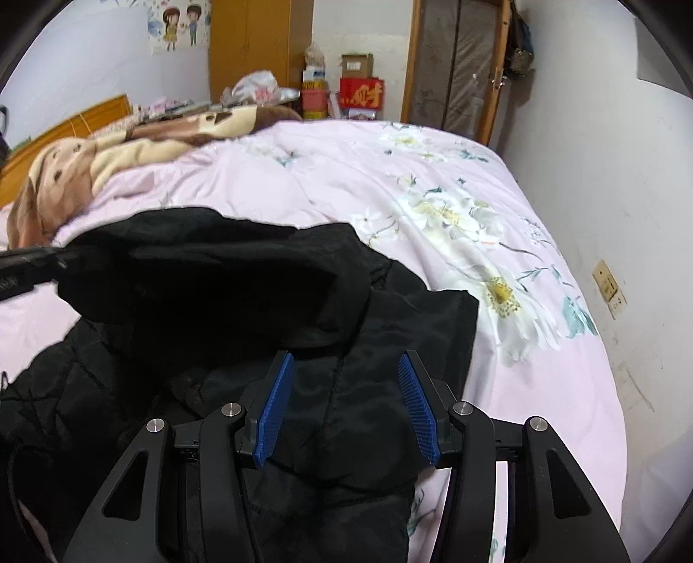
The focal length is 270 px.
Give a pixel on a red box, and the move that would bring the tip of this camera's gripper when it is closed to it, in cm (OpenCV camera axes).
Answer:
(361, 93), offset (14.9, -176.2, 174.1)

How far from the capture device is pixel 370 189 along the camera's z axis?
476 mm

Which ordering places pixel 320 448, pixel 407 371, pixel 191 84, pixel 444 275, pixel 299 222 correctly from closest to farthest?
1. pixel 407 371
2. pixel 320 448
3. pixel 444 275
4. pixel 299 222
5. pixel 191 84

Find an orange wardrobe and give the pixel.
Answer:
(259, 43)

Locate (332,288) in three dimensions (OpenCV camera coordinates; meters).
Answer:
(-0.008, -0.001, 0.184)

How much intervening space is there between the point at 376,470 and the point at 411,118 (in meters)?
2.843

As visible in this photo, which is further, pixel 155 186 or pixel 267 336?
pixel 155 186

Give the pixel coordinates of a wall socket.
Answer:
[610,287]

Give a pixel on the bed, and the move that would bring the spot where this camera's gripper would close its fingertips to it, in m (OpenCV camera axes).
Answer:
(433, 182), offset (0.182, -0.259, 0.370)

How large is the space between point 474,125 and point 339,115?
1379mm

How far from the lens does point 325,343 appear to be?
0.186 metres

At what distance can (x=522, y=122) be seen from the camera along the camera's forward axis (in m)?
1.438

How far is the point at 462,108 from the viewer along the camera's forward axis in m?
2.047

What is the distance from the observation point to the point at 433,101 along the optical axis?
2061 millimetres

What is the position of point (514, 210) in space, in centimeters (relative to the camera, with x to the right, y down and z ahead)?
(31.2, -14.7, 40.3)

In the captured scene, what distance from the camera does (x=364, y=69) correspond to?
1.713 metres

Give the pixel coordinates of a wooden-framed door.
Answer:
[458, 65]

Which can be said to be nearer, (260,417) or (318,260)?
(260,417)

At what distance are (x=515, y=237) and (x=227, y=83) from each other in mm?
2446

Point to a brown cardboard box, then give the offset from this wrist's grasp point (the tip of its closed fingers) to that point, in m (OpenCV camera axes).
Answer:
(357, 65), offset (0.106, -1.981, 1.564)

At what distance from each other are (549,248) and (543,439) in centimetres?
39.4

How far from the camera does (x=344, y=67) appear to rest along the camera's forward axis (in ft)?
5.682

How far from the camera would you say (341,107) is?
1982mm
